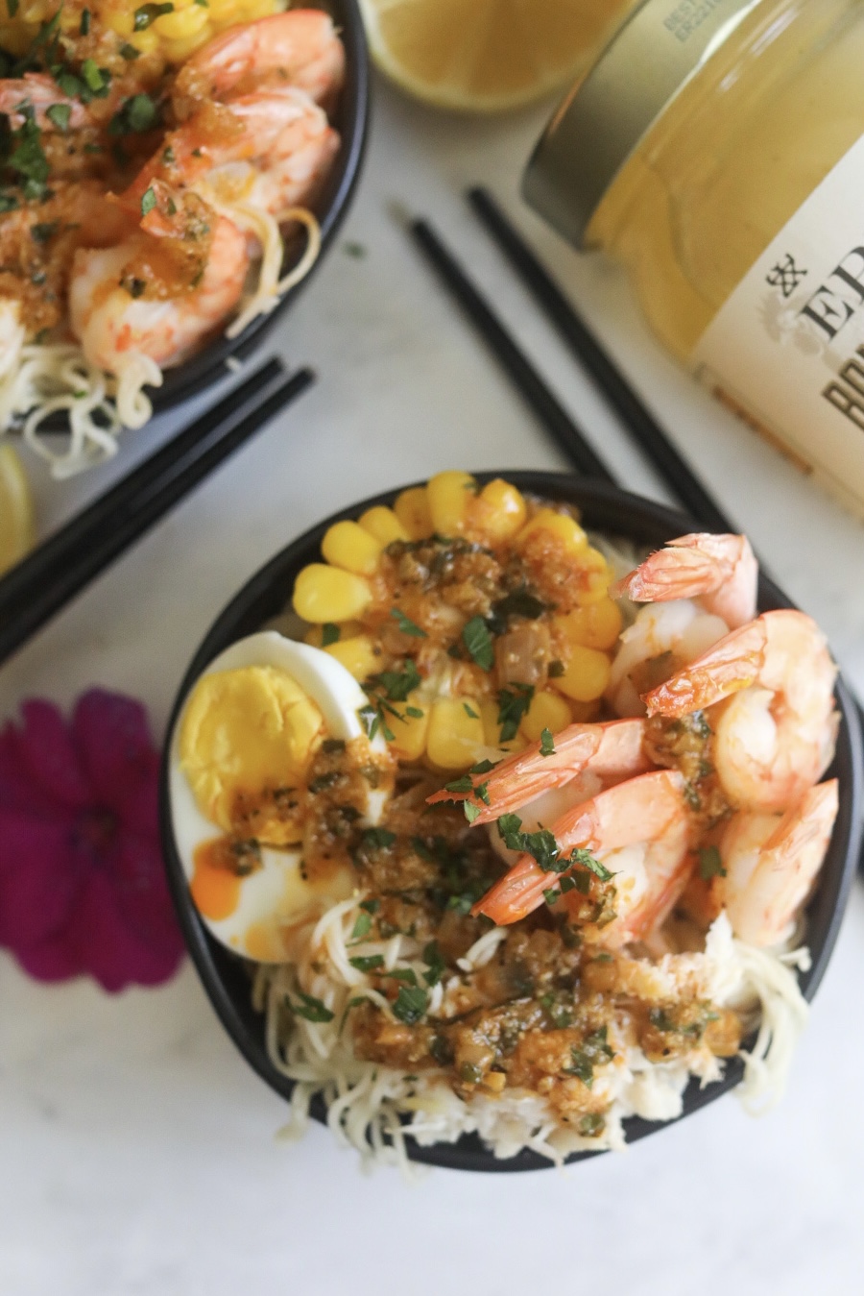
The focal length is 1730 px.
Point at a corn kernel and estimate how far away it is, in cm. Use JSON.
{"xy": [329, 594], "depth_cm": 29.3}
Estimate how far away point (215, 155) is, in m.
0.30
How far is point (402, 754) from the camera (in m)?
0.29
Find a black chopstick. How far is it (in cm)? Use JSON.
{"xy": [600, 366], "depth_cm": 35.6}
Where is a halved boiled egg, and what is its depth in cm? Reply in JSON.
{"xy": [271, 791], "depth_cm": 28.8}
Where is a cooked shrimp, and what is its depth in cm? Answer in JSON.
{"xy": [557, 766], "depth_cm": 26.6}
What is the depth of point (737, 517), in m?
0.36
